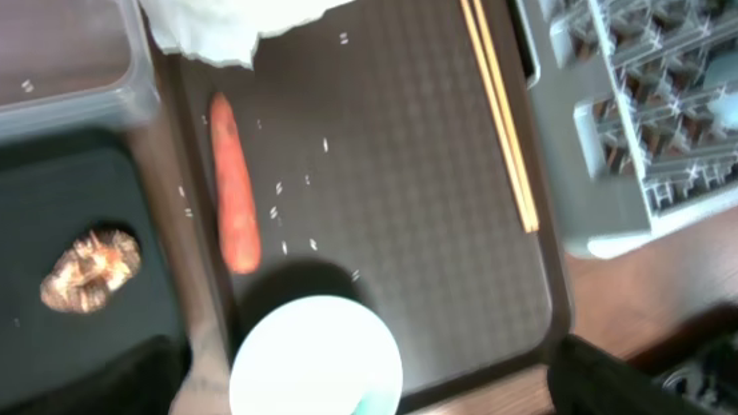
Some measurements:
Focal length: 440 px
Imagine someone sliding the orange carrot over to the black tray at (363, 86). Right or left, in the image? Right.
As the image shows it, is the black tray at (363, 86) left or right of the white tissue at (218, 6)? Right.
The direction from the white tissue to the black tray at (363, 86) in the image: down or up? Down.
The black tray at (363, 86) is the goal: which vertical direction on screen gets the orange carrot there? Up.
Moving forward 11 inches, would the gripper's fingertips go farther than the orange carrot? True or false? True.
